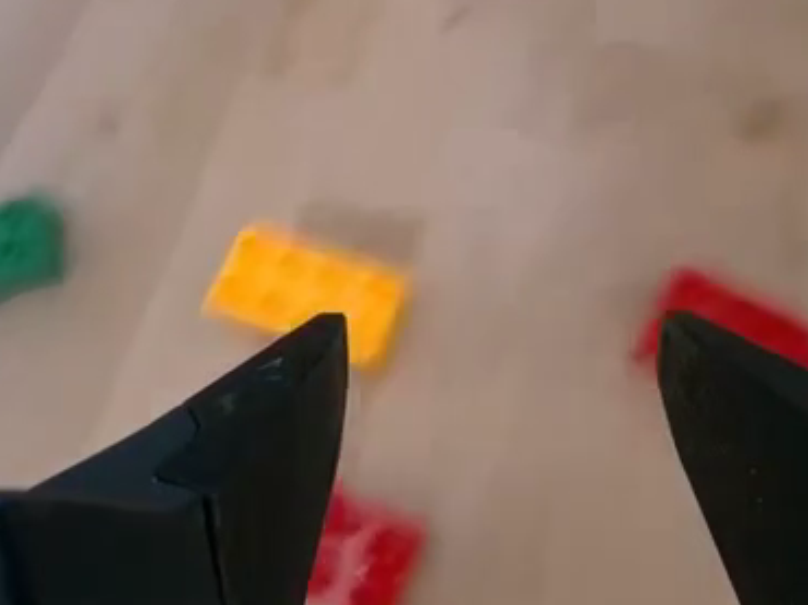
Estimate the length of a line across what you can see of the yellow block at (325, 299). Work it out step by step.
True span ≈ 6.4 cm
Edge pixels: (225, 263), (393, 324)
Span in pixels = √((393 - 225)² + (324 - 263)²) = 179 px
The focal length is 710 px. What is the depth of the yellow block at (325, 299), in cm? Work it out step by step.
Depth = focal length × true span / span in pixels = 710 × 6.4 / 179 = 25.4 cm
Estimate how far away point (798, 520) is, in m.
0.071
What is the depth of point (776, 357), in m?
0.087
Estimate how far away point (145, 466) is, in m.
0.062
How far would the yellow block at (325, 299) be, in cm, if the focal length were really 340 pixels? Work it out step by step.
Depth = focal length × true span / span in pixels = 340 × 6.4 / 179 = 12.2 cm
